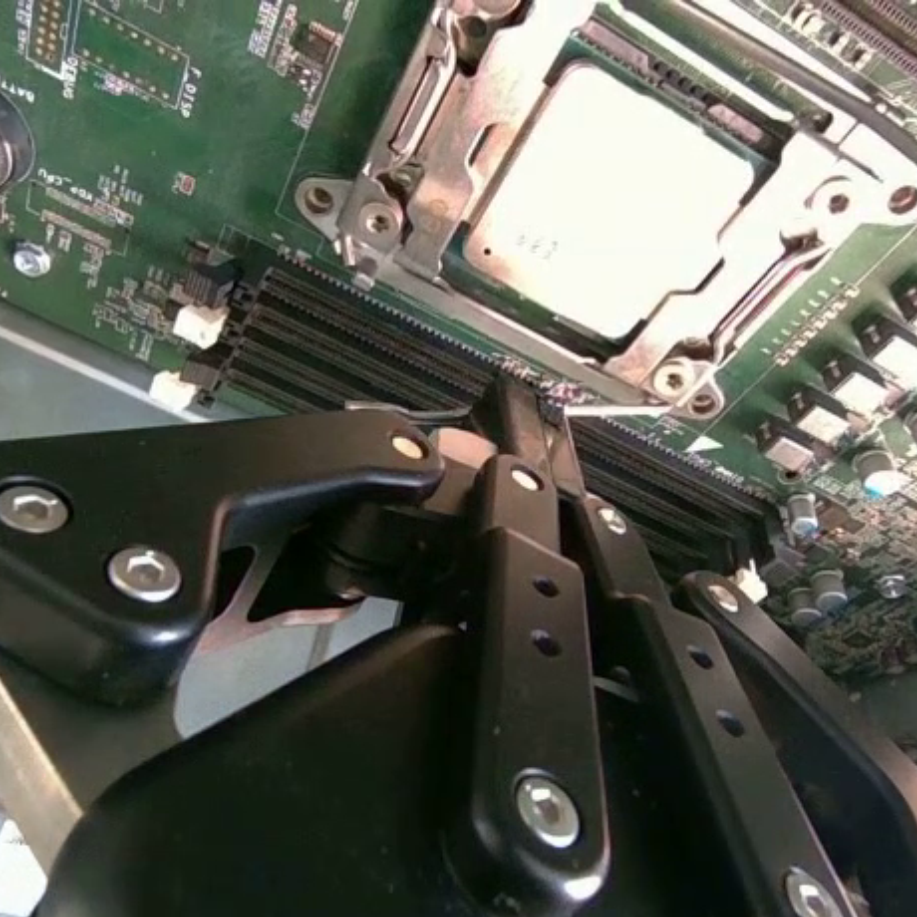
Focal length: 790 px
For my lab report, what is the width of the fragile cpu near (618, 192) in metres? Round it. Just the number. -> 0.04
What's the depth to the fragile cpu near (618, 192) in metres? Round it. Just the number. -> 0.14
